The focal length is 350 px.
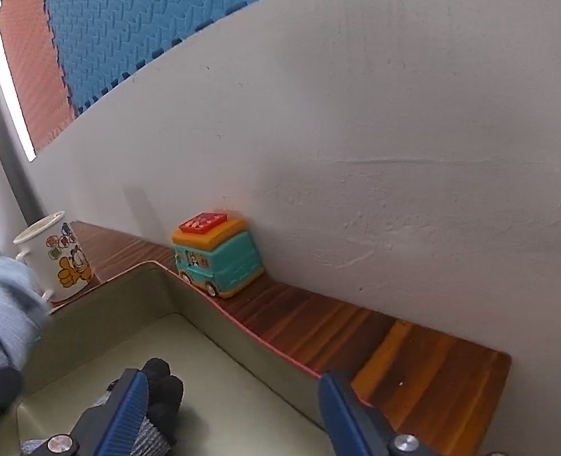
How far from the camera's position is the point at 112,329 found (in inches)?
10.17

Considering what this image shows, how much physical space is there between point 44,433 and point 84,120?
45.4cm

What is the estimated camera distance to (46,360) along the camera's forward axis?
22.0 cm

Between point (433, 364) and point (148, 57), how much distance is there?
40.3 cm

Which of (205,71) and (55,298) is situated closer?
(205,71)

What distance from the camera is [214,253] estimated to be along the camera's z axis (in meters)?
0.285

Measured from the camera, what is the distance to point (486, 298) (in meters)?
0.174

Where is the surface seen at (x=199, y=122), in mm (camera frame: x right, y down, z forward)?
(-67, -93, 285)

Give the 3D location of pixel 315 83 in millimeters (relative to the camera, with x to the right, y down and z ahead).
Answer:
(23, -87, 194)

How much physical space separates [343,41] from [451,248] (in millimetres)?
128

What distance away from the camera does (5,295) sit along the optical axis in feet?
0.441

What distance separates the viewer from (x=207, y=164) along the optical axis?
0.307 m

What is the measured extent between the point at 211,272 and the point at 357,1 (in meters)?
0.237

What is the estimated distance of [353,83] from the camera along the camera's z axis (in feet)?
0.583

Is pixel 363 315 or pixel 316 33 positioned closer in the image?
pixel 316 33

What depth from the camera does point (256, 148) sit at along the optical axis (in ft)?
0.834

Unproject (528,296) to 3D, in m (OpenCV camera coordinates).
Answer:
(0.139, 0.030, 0.153)

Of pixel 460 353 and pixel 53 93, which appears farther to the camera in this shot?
pixel 53 93

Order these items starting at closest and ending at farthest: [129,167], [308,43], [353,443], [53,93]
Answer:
[353,443], [308,43], [129,167], [53,93]

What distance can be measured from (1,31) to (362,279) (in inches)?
50.96

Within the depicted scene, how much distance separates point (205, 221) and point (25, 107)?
97.6cm

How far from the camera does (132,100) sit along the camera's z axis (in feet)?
1.116

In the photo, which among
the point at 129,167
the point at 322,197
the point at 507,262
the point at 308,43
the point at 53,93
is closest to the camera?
the point at 507,262
